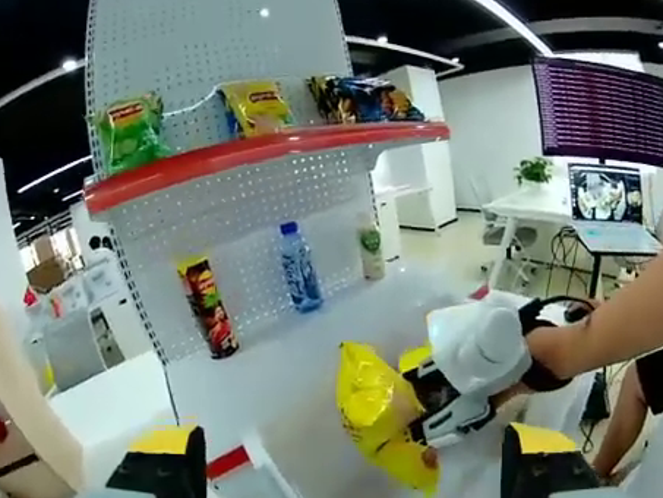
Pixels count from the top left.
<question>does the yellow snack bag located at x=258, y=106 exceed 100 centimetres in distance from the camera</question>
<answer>No.</answer>
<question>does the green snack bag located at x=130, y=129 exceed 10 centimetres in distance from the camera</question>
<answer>Yes.</answer>
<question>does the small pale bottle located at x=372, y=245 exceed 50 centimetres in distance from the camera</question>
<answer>Yes.</answer>
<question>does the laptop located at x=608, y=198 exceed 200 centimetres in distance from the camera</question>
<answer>No.</answer>
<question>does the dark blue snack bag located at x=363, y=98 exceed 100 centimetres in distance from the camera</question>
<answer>No.</answer>
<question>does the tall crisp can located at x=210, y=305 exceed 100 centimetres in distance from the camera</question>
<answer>No.</answer>
